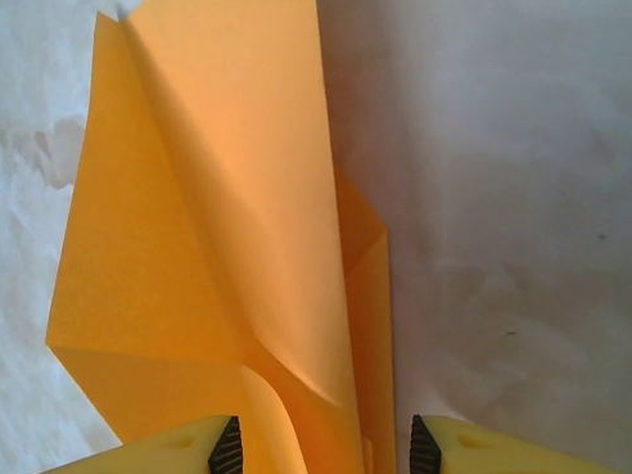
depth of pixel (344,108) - 108 mm.
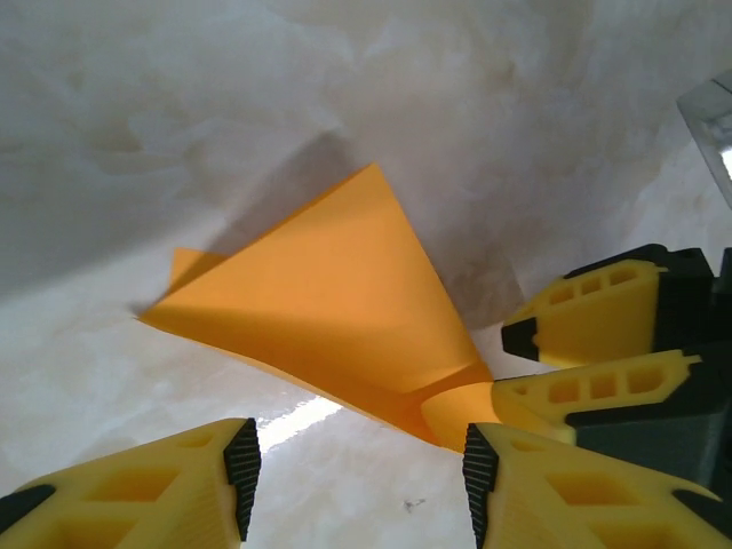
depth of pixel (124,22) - 128 mm.
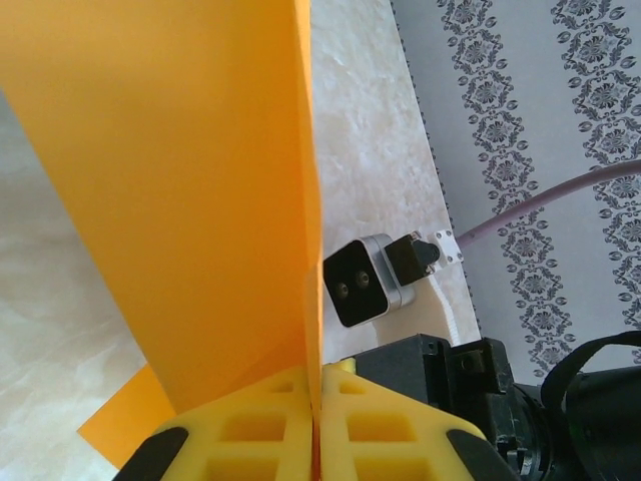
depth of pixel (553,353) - 608 mm.
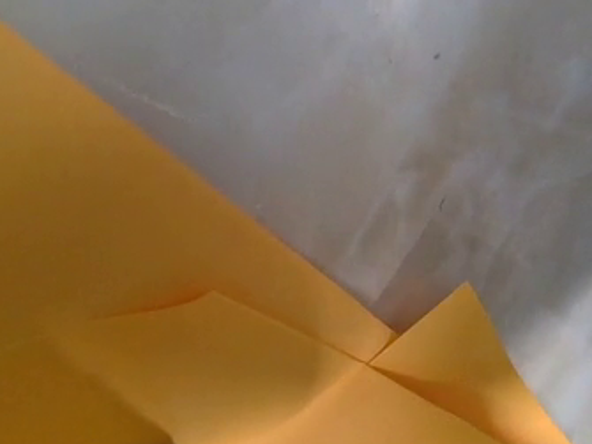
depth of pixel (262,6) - 78 mm.
